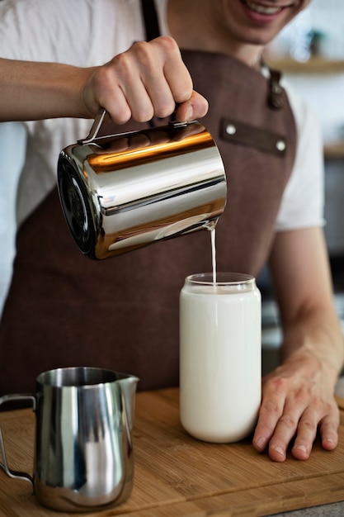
In real life, the glass can-shaped cup is about 130 mm long.
The glass can-shaped cup measures 62 mm across.
